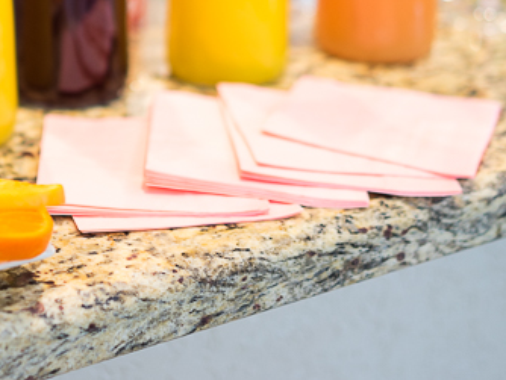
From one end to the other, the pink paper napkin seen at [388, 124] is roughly 5.7 inches.
